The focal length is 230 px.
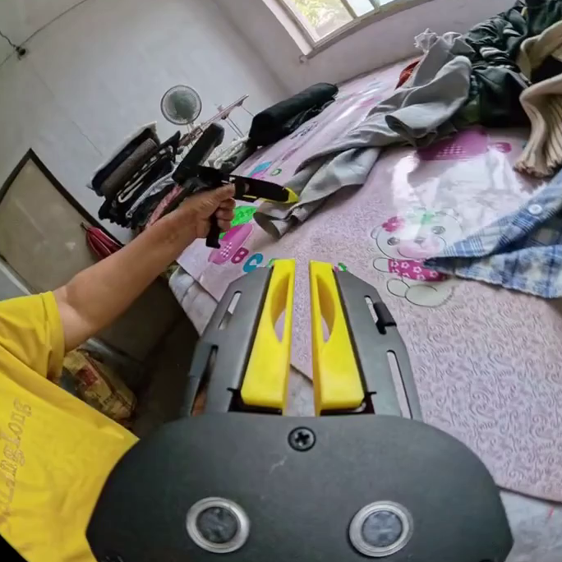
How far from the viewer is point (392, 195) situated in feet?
0.875

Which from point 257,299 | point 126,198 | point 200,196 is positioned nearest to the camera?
point 257,299

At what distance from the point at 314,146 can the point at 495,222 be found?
0.585 metres

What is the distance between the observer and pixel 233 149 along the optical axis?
4.143 ft

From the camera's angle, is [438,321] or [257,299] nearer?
[257,299]

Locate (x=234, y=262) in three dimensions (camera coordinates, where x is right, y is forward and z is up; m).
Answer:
(-0.083, 0.405, 0.032)

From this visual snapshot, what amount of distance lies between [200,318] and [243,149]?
1230 mm

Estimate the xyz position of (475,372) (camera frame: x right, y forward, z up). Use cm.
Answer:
(12.1, 10.8, -6.2)

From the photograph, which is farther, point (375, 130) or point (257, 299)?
point (375, 130)

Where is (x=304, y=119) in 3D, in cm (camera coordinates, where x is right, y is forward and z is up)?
(11.4, 103.1, 84.8)

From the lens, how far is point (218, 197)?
0.306m

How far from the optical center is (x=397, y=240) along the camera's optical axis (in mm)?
217

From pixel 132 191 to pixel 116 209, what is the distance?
10.8cm

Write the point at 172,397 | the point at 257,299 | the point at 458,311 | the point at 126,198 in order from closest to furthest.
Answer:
1. the point at 257,299
2. the point at 458,311
3. the point at 126,198
4. the point at 172,397

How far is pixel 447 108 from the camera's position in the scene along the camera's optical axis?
22.9 cm

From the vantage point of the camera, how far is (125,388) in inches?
64.81

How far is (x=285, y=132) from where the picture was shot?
101.4cm

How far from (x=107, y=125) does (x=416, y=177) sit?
2.200 m

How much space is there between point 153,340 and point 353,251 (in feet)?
7.354

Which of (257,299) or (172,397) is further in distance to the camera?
(172,397)

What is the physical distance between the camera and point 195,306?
388 millimetres

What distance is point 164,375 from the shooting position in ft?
5.530

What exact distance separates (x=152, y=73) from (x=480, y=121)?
2.401 metres
